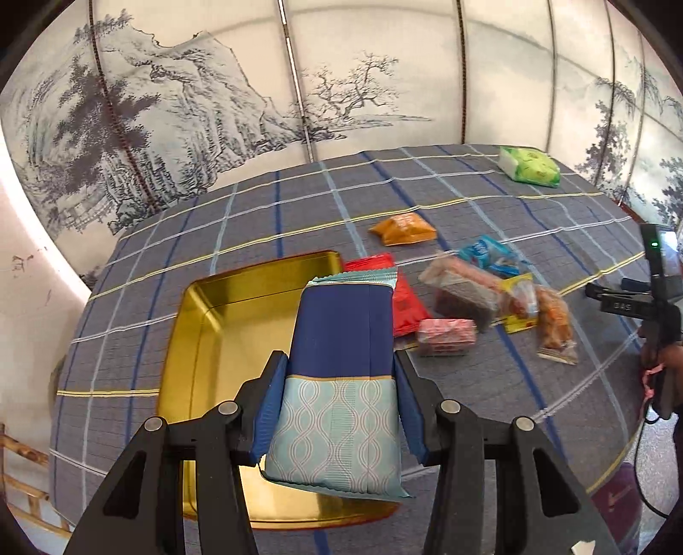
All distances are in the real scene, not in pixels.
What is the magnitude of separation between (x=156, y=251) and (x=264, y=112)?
0.444m

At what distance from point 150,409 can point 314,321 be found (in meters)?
0.242

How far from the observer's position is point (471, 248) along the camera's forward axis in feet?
0.938

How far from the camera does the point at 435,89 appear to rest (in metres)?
0.566

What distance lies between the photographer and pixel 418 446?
66 millimetres

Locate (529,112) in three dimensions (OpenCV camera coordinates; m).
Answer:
(0.708, -0.662, 0.616)

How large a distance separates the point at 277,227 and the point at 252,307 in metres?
0.161

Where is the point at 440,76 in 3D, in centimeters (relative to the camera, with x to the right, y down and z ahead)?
(29.4, -62.2, 53.2)

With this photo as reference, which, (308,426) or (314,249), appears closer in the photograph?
(308,426)

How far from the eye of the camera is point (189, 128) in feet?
1.679

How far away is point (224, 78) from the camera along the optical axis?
0.450 meters

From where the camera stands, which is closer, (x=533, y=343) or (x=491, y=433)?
(x=491, y=433)

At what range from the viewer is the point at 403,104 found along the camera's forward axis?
0.599 metres

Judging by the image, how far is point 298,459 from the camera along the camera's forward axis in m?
0.078

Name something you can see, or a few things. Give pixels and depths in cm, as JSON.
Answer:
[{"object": "blue snack packet", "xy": [341, 384], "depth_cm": 9.8}]

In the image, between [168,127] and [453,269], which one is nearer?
[453,269]

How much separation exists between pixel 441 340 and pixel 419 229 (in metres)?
0.158

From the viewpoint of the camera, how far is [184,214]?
1.644 ft
